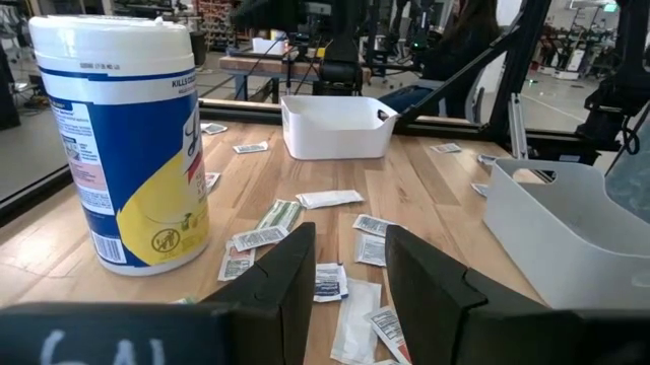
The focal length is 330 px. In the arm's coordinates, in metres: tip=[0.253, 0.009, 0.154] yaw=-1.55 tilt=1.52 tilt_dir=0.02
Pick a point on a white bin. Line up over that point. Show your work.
White bin: pixel (574, 239)
Spot straight below the gripper: below the picture
Error right in the picture ~ 0.199 m
Error up in the picture ~ 0.138 m
Picture right, in the arm's axes = (cos(yaw), sin(yaw)) = (cos(-1.55), sin(-1.55)) = (0.021, -1.000)
Picture up, in the arm's axes = (-sin(yaw), cos(yaw)) = (1.000, 0.021)
Move = error right * picture right + error up * picture up = 0.199 * (0.021, -1.000) + 0.138 * (1.000, 0.021) = (0.142, -0.196) m
Goal = tip + move = (0.253, 0.009) + (0.142, -0.196) = (0.395, -0.187) m
Length of the move = sqrt(0.142**2 + (-0.196)**2) = 0.242 m
Lined up already (within 0.02 m)? 0.242 >= 0.02, so no
